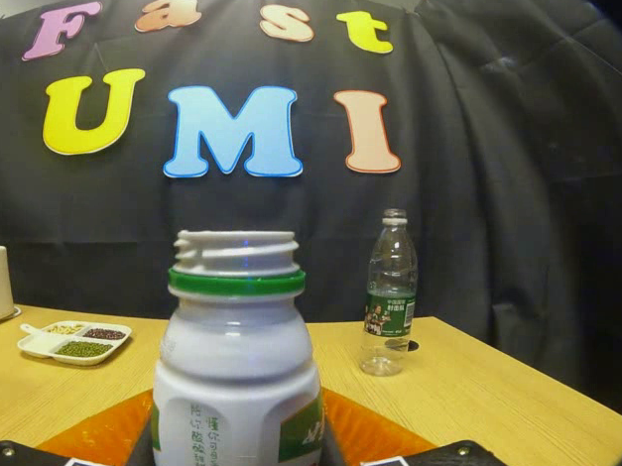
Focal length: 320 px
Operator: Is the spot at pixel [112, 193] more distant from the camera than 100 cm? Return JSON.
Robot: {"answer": false}
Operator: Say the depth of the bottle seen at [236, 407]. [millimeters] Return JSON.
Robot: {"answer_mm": 70}
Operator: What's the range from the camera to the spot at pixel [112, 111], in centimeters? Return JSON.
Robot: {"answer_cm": 68.3}
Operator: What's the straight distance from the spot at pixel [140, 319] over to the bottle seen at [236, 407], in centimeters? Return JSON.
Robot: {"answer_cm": 57.0}
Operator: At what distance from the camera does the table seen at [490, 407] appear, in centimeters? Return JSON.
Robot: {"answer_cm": 25.9}
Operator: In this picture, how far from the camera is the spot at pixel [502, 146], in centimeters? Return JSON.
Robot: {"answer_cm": 84.2}
